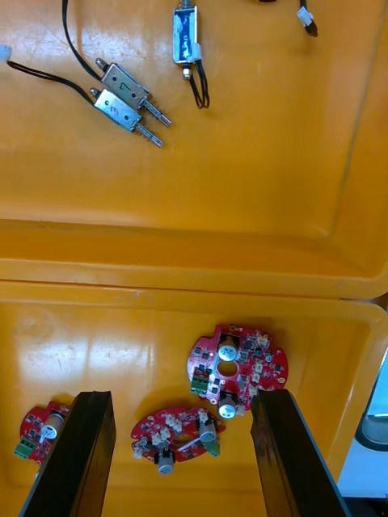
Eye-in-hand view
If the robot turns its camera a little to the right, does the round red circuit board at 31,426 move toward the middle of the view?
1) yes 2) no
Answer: 2)
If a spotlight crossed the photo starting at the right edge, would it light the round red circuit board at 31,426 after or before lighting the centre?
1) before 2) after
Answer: 2)
